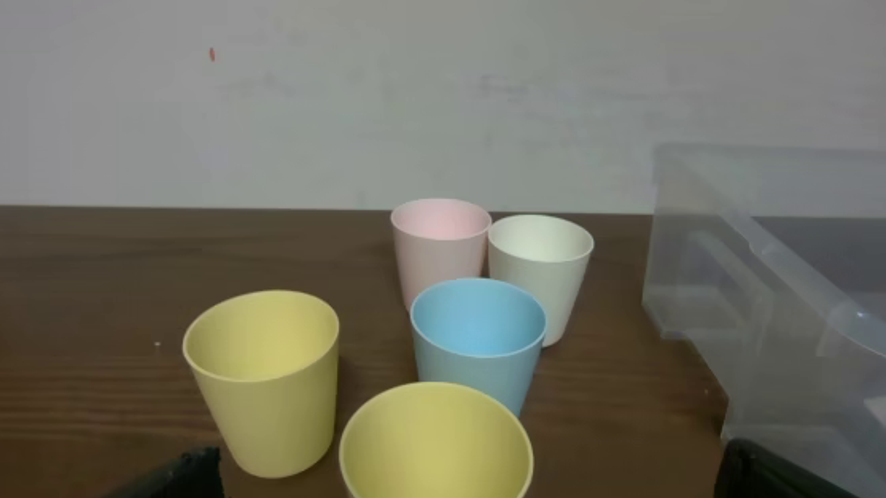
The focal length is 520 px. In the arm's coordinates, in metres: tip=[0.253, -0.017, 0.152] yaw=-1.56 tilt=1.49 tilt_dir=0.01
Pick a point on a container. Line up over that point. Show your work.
Container: at (839, 303)
Going straight down, the gripper lands: below the image
Gap right in the image ≈ 0.166 m
Gap up in the image ≈ 0.123 m
Image right, in the arm's axes = (cos(yaw), sin(yaw)) = (cos(-1.56), sin(-1.56)) = (0.011, -1.000)
Image up, in the arm's axes = (-sin(yaw), cos(yaw)) = (1.000, 0.011)
Move = gap right × image right + gap up × image up = 0.166 × (0.011, -1.000) + 0.123 × (1.000, 0.011) = (0.125, -0.165) m
New position = tip + move = (0.253, -0.017) + (0.125, -0.165) = (0.378, -0.182) m
Length of the move = √(0.125² + (-0.165)²) = 0.207 m
Lined up to begin with (within 0.02 m)? 0.207 ≥ 0.02, so no
